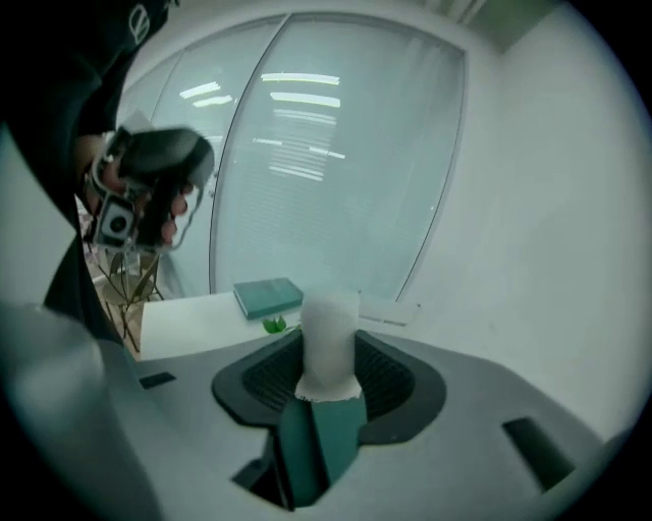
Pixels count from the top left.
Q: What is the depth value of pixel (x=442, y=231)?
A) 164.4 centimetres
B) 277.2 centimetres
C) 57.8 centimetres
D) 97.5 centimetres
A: C)
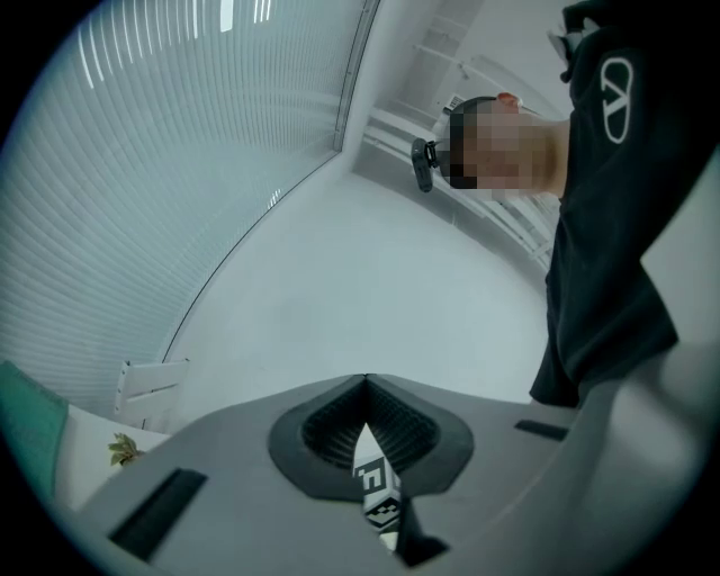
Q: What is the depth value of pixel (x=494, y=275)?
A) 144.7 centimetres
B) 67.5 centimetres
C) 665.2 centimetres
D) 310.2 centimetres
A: A)
